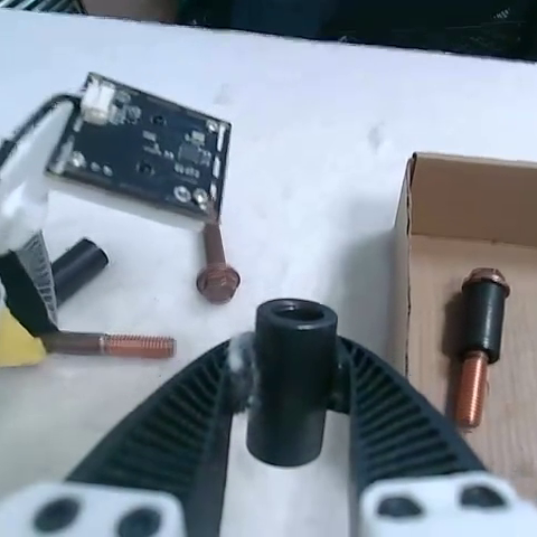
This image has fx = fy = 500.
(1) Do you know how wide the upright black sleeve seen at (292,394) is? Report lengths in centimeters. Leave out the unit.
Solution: 2.0
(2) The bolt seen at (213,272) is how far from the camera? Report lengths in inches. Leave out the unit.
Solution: 9.4
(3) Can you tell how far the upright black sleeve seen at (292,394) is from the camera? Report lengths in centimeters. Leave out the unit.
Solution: 11.9
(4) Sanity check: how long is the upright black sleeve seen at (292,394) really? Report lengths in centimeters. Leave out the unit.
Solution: 4.1
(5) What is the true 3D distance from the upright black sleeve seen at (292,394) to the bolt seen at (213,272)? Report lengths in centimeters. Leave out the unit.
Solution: 13.0
